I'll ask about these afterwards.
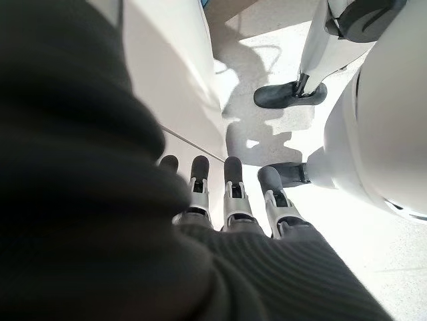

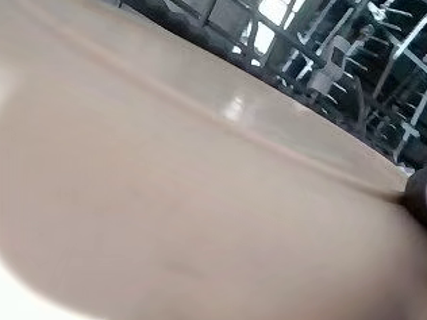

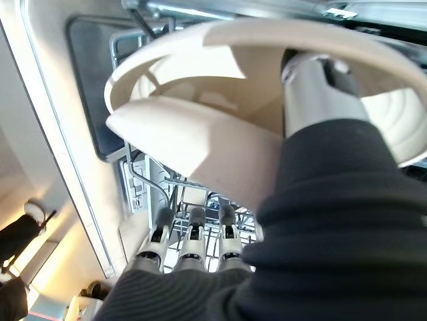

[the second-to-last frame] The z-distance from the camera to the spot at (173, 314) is 7.4 cm.
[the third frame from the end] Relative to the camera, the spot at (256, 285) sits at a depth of 5.3 cm.
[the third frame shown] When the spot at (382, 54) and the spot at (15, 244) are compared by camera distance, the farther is the spot at (15, 244).
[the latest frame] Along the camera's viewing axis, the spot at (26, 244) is 124.4 cm out.
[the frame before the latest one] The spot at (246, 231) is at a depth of 7.8 cm.
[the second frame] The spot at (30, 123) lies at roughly 8.1 cm from the camera.
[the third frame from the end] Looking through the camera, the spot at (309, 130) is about 54.3 cm away.
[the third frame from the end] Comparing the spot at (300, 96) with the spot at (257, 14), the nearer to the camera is the spot at (300, 96).
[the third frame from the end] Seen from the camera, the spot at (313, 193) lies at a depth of 51.5 cm.
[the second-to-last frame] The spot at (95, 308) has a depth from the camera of 7.5 cm.
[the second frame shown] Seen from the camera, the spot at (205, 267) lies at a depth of 7.6 cm.
